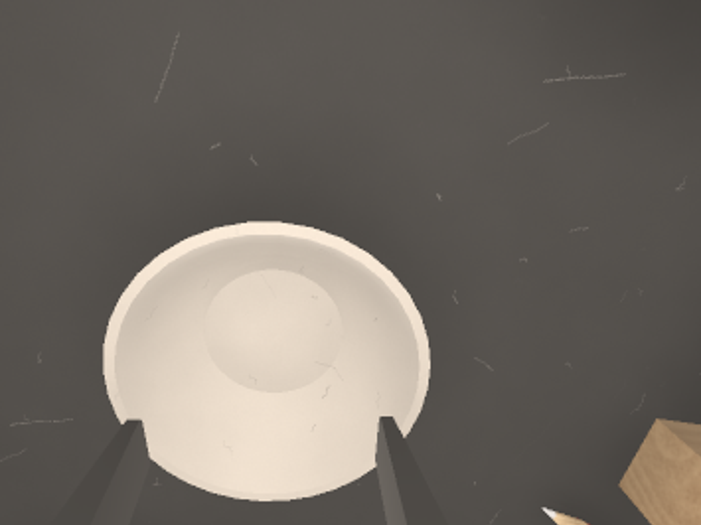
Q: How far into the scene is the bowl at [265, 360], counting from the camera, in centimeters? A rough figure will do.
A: Roughly 15 centimeters
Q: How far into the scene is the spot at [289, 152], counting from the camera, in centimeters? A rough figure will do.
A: Roughly 13 centimeters
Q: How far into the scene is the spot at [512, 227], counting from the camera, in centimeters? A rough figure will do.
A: Roughly 15 centimeters
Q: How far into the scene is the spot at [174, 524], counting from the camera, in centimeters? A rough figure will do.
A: Roughly 18 centimeters
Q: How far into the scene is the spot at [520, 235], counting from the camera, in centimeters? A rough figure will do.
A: Roughly 15 centimeters
